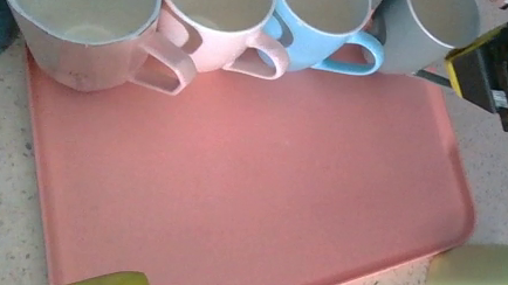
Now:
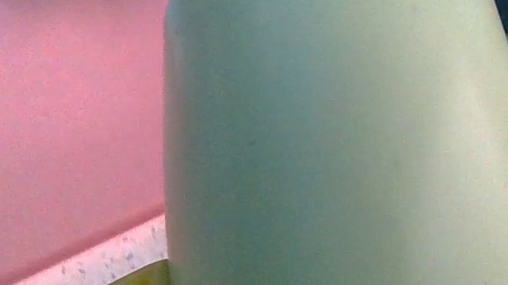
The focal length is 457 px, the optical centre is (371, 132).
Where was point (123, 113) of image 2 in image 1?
[377, 164]
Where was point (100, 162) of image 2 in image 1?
[360, 201]
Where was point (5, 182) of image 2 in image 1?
[302, 208]
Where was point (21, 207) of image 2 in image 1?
[310, 229]
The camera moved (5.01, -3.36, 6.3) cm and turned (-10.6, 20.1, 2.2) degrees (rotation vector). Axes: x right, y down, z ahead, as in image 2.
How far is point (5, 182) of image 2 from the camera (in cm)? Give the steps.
Same point in image 1: (302, 208)
Lens distortion: too large to triangulate
Depth ≈ 30.8 cm
